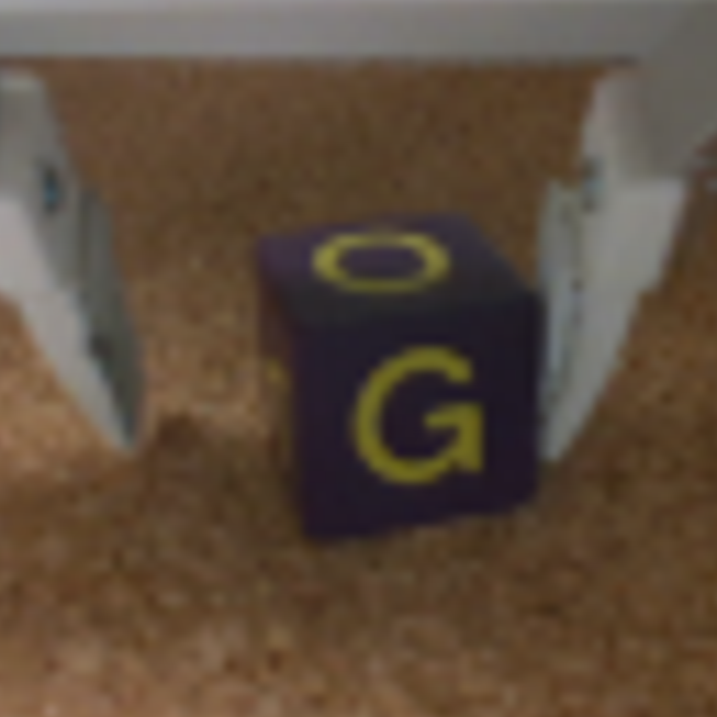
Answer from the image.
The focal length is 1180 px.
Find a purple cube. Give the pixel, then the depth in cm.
408,364, 16 cm

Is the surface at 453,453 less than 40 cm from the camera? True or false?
True

